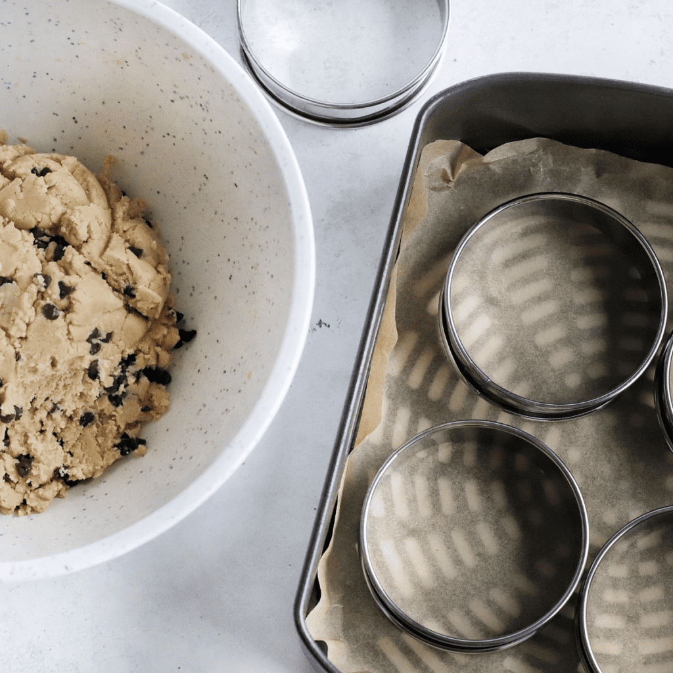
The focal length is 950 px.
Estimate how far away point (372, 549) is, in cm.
37.8
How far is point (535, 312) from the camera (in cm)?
39.8
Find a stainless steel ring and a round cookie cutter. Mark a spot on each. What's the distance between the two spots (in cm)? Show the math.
Stainless steel ring: at (486, 461), depth ~ 38.7 cm
Round cookie cutter: at (472, 535), depth ~ 38.3 cm
Difference in the image plane ~ 3.0 cm
Depth difference = 38.7 - 38.3 = 0.4 cm
Distance = sqrt(difference in the image plane**2 + depth difference**2) = sqrt(3.0**2 + 0.4**2) = 3.0 cm
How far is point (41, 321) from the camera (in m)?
0.352
